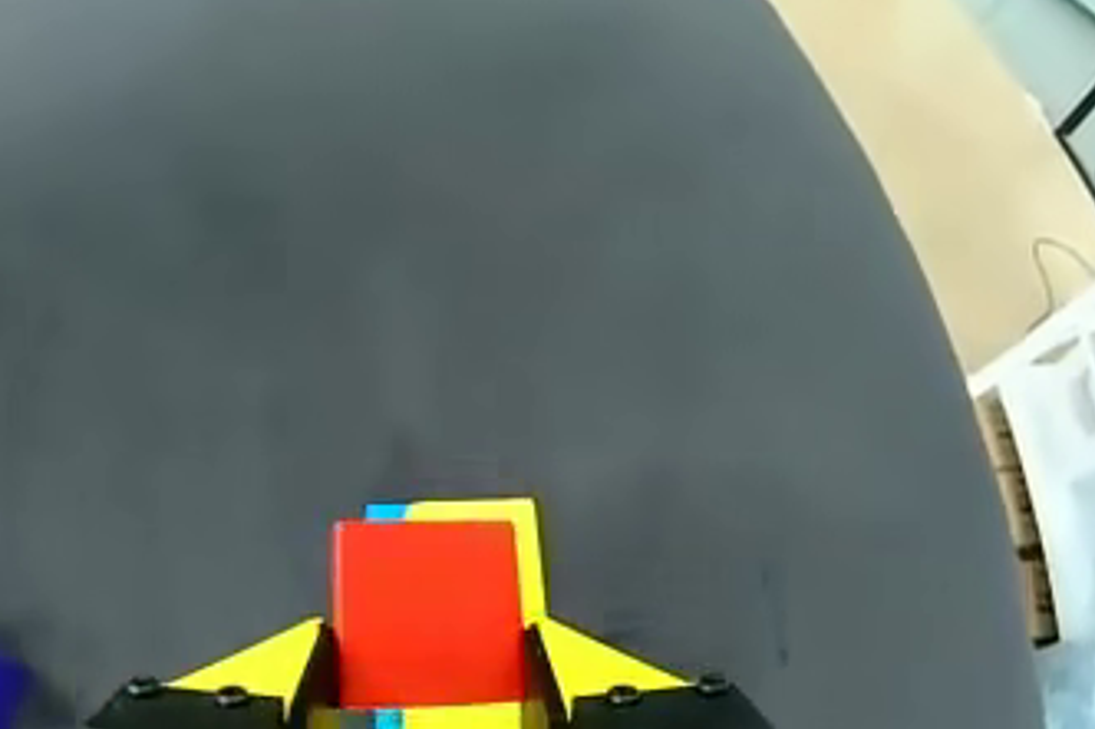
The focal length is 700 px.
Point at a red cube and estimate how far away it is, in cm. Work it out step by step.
Position in the image: (427, 621)
Endpoints: (334, 615), (522, 615)
Size in the image = 522 − 334 = 188 px
Real size ≈ 3.1 cm
Distance = focal length × real size / size in the image = 700 × 3.1 / 188 = 11.5 cm
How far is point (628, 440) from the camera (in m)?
0.275
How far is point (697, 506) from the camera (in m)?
0.267
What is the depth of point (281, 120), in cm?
32.3
